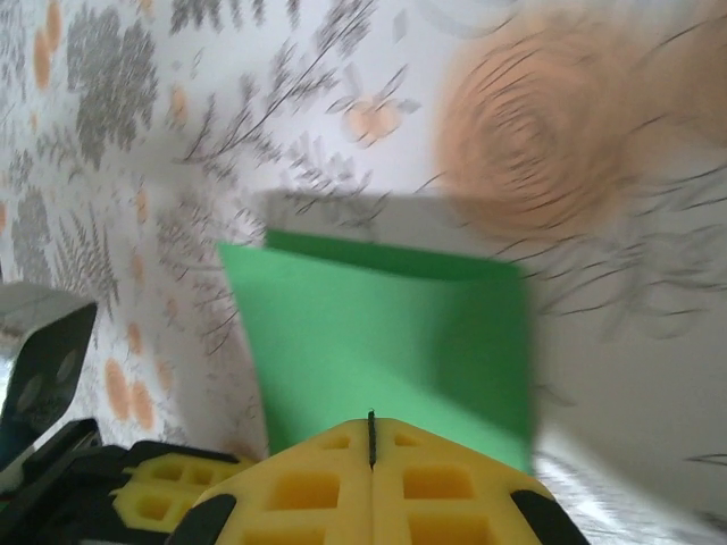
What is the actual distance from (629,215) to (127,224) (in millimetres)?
237

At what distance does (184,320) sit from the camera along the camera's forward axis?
0.672 feet

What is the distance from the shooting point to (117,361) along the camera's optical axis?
0.274 metres

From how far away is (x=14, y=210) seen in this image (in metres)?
0.432

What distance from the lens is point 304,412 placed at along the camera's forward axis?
15.0 centimetres

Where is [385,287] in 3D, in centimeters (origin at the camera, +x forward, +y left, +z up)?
(11.9, -0.5, -0.4)

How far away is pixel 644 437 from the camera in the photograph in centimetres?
8.2

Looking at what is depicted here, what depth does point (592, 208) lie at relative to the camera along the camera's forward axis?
3.29 inches

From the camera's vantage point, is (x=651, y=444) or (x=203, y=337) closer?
(x=651, y=444)

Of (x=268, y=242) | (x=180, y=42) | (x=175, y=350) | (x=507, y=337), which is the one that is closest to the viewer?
(x=507, y=337)

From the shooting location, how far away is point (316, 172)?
134mm

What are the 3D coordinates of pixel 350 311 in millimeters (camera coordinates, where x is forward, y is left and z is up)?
(130, 5, -12)

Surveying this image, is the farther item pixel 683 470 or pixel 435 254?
pixel 435 254

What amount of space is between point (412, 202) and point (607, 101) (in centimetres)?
4.7

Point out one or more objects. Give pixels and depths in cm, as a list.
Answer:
- paper (375,329): 12.4 cm

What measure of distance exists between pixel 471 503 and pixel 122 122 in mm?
245

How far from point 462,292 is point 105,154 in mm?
235

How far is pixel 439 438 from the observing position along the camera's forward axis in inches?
3.13
